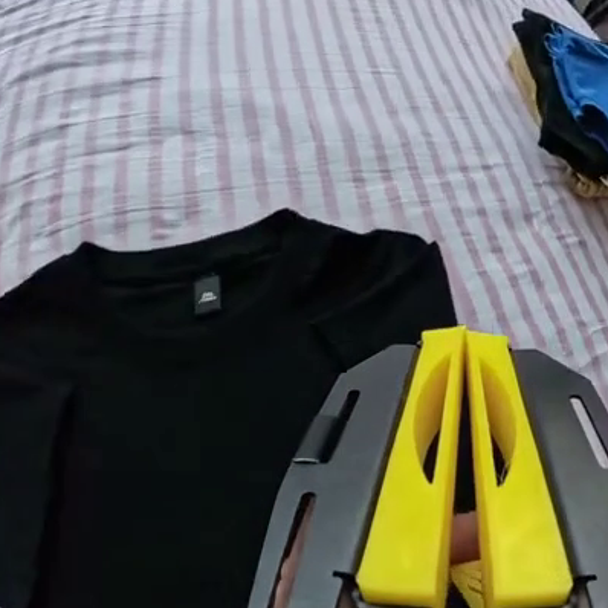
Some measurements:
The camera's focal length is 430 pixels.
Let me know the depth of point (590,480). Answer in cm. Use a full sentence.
From where the picture was taken, point (590,480) is about 6.3cm away.
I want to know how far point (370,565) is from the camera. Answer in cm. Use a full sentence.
The range from the camera to point (370,565) is 6.2cm.
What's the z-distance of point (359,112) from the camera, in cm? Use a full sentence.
In this image, the depth of point (359,112) is roughly 51.2cm.
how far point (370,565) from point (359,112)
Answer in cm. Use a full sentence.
Point (370,565) and point (359,112) sit about 53.3cm from each other.
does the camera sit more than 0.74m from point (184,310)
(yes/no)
no
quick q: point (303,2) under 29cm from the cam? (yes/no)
no
